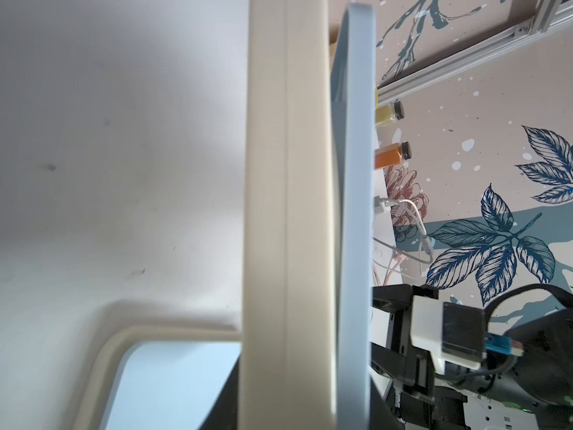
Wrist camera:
How far is point (511, 125) located from point (44, 185), in inches?
Around 36.3 inches, point to point.
what is distance between point (23, 94) and point (118, 211)
Answer in inches.
That's roughly 3.3 inches.
please estimate depth for point (23, 94)
Answer in inches.
I'd estimate 6.1 inches.
Depth estimate for point (118, 211), please. Answer in inches.
I'd say 7.3 inches.
